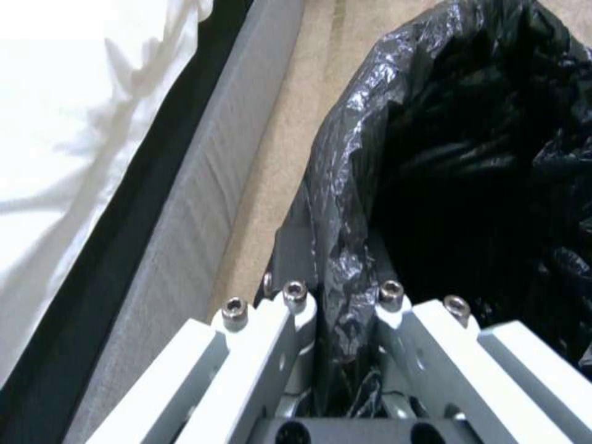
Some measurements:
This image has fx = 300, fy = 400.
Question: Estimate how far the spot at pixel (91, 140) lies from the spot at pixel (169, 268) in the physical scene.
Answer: 0.194 meters.

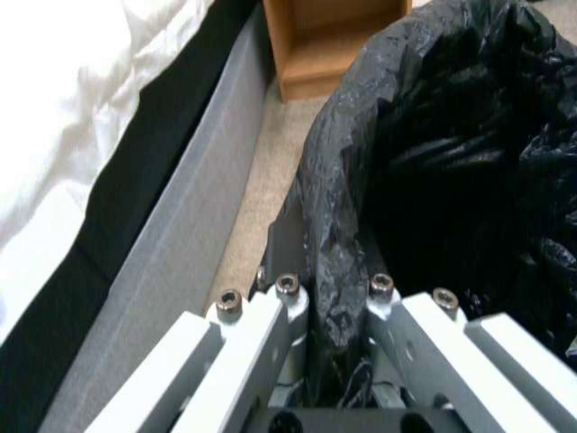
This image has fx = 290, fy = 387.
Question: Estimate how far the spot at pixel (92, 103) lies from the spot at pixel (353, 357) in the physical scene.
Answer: 0.354 meters.

